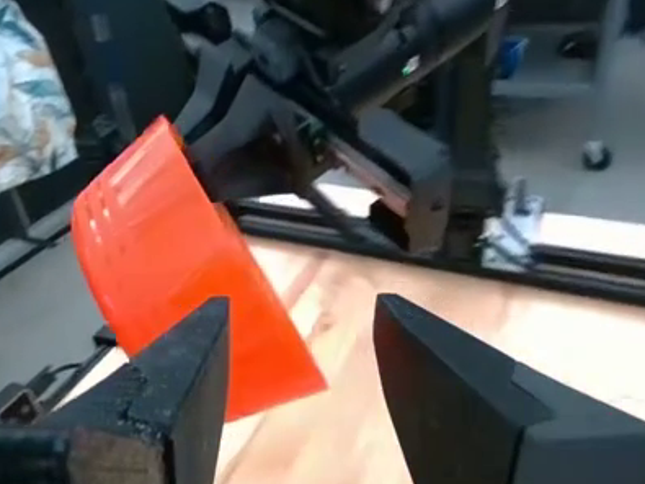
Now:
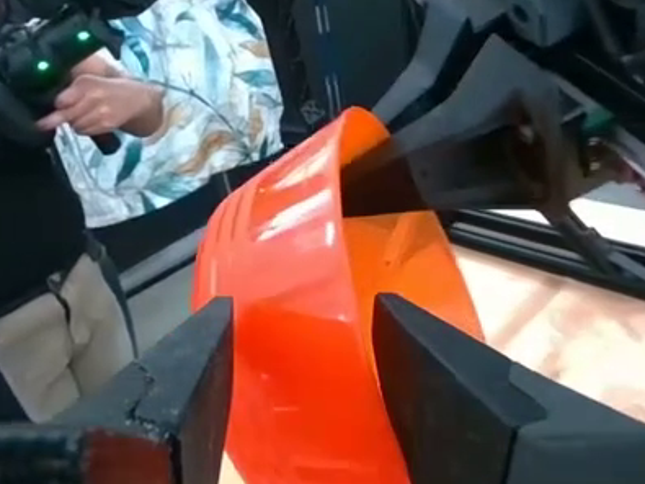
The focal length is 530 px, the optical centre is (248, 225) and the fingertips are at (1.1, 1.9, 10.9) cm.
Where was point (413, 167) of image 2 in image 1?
[206, 169]
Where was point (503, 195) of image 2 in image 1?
[268, 184]
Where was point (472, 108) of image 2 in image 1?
[241, 124]
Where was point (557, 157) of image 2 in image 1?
[297, 154]
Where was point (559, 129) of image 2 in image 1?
[296, 135]
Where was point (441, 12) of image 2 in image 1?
[210, 57]
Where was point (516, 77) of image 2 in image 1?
[266, 102]
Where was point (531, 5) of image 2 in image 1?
[269, 55]
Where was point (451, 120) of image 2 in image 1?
[228, 133]
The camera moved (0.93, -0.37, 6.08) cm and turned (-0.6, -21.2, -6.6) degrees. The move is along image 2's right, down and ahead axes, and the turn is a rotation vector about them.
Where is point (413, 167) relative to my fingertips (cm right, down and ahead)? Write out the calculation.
Match in image 1: (206, 169)
Lens distortion: small
Without the rotation = (206, 169) rotated by (0.6, 21.2, 6.6) degrees = (414, 168)
Parallax in x = 414 − 413 = 1 px, too small to triangulate
Estimated depth ≈ 17.1 cm
Right of the camera = (x − centre x) × depth / focal length = (413 − 248) × 17.1 / 530 = 5.3 cm
Down from the camera = (y − centre y) × depth / focal length = (167 − 225) × 17.1 / 530 = -1.9 cm
From the fingertips = (right, down, depth) − fingertips = (5.3, -1.9, 17.1) − (1.1, 1.9, 10.9) = (4.2, -3.8, 6.2) cm
Between the fingers? no
